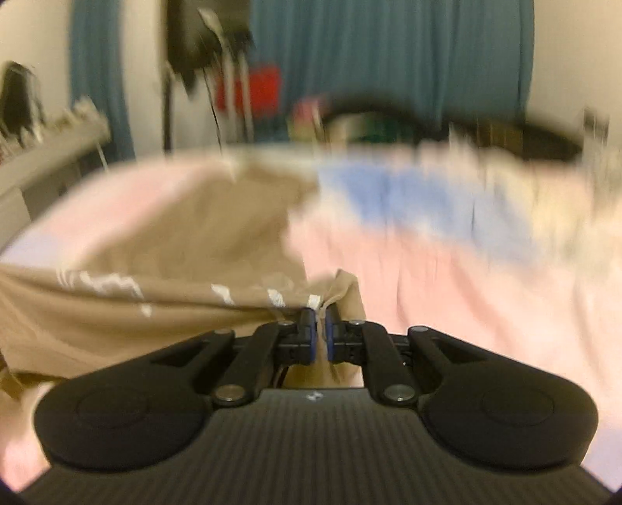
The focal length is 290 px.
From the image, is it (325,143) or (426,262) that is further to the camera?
(325,143)

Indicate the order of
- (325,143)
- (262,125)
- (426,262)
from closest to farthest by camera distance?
(426,262) < (325,143) < (262,125)

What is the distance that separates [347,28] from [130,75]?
1406 mm

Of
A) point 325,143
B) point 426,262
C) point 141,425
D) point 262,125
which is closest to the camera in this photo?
point 141,425

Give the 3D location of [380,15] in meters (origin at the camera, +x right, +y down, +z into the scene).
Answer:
(0.351, -1.241, 1.194)

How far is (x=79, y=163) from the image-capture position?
1.473 m

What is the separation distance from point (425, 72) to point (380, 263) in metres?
1.517

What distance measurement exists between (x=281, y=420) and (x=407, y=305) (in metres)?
0.277

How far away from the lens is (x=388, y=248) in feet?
1.280

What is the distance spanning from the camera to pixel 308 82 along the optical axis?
1.427 meters

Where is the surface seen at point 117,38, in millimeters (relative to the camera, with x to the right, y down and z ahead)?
(-1264, -1296, 1150)

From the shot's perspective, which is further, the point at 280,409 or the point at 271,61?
the point at 271,61

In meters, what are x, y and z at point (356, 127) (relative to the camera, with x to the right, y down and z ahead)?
(0.174, -0.487, 1.162)

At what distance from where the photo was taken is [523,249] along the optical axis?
36.9cm

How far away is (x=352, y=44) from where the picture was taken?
4.284ft

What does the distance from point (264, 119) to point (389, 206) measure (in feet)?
4.178

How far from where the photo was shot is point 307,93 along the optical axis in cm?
145.7

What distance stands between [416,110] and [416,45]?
0.401m

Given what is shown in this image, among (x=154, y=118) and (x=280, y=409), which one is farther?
(x=154, y=118)

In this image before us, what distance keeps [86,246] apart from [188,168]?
313mm

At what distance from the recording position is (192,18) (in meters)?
1.326

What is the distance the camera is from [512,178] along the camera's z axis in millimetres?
530

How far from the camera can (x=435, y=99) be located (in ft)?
4.748
